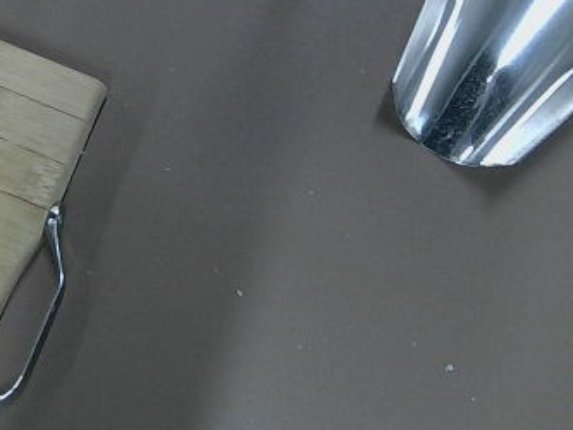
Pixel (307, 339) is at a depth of 37.9 cm.
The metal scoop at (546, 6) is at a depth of 35.4 cm.
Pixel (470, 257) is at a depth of 38.1 cm.
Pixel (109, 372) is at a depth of 37.7 cm.
